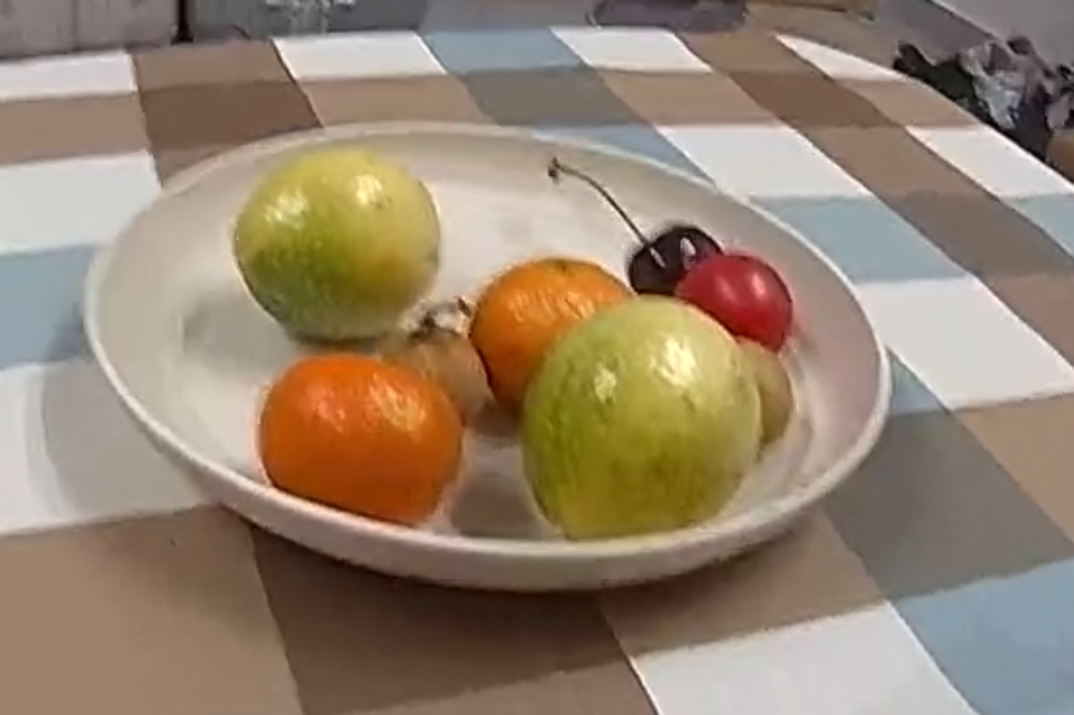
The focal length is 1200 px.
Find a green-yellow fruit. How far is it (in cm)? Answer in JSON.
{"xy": [336, 237], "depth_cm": 35.1}
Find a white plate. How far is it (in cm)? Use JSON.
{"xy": [175, 324], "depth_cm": 38.7}
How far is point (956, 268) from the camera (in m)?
0.493
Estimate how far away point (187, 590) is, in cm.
30.5
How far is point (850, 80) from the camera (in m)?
0.687
